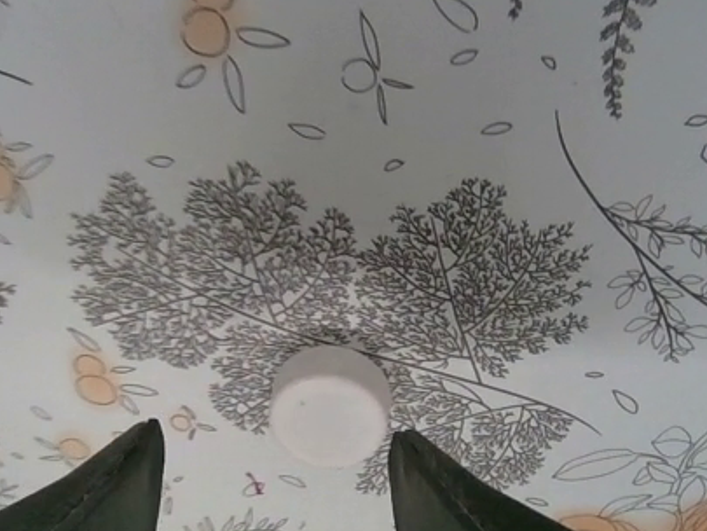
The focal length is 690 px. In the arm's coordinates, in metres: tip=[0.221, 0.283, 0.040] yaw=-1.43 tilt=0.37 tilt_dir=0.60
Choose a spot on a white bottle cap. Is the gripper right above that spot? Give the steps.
White bottle cap: pixel (334, 404)
Spot straight below the gripper: (289, 392)
Gap right in the image ~ 0.011 m
Gap up in the image ~ -0.002 m
Image right, in the arm's axes = (cos(yaw), sin(yaw)) = (cos(-1.43), sin(-1.43)) = (0.140, -0.990)
Image up, in the arm's axes = (-sin(yaw), cos(yaw)) = (0.990, 0.140)
Move = gap right * image right + gap up * image up = 0.011 * (0.140, -0.990) + (-0.002) * (0.990, 0.140) = (0.000, -0.011) m
New position = tip + move = (0.221, 0.283) + (0.000, -0.011) = (0.221, 0.272) m
Distance to move = sqrt(0.000**2 + (-0.011)**2) = 0.011 m
Lined up (within 0.02 m)? 0.011 < 0.02, so yes
